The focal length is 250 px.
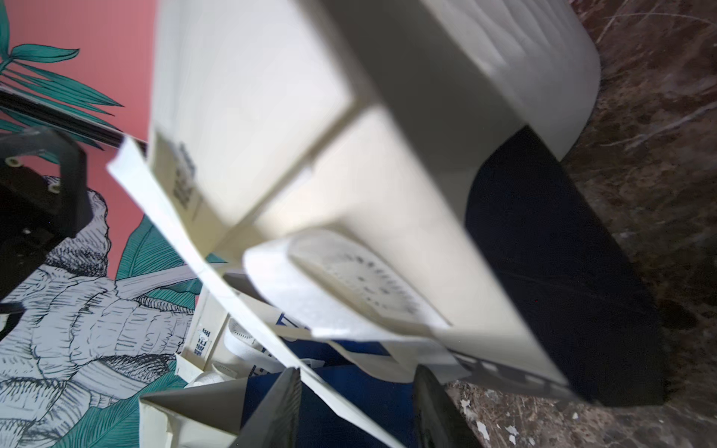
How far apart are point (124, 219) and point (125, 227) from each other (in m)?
0.02

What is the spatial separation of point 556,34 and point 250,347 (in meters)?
0.37

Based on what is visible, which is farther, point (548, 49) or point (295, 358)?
point (548, 49)

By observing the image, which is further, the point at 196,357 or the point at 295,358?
the point at 196,357

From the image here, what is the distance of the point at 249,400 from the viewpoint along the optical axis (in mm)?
223

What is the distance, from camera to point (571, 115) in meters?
0.22

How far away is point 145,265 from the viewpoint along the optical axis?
0.72m

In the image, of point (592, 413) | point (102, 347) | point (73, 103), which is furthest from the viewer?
point (73, 103)

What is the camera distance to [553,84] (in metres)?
0.20

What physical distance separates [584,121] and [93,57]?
0.93 m

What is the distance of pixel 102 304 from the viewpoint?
650 millimetres

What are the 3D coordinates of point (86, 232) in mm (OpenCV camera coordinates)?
(-739, 6, 689)

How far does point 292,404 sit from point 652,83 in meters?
0.31

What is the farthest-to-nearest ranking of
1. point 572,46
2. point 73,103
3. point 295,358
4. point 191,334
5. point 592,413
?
1. point 73,103
2. point 191,334
3. point 572,46
4. point 592,413
5. point 295,358

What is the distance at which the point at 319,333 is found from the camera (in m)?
0.08

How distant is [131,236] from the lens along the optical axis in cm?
73.4

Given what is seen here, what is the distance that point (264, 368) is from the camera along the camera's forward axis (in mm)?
264

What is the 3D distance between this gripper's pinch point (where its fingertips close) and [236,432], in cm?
18.5

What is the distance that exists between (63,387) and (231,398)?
68.3 centimetres

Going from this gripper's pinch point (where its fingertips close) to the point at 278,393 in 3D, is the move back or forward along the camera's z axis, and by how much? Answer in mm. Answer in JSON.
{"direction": "back", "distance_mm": 20}

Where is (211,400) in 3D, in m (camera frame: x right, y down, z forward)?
(-0.122, 0.135, 0.212)

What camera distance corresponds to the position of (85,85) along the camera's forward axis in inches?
25.09

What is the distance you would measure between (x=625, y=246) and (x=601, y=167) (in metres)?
0.07

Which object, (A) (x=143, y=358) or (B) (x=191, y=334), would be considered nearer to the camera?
(B) (x=191, y=334)

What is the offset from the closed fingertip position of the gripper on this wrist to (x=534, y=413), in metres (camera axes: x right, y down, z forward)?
(0.146, 0.089, 0.108)

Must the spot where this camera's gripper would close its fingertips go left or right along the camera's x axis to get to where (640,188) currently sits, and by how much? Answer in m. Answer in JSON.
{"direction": "right", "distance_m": 0.208}

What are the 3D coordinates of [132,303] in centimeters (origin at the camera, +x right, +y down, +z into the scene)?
(-60.3, 18.6, 68.0)
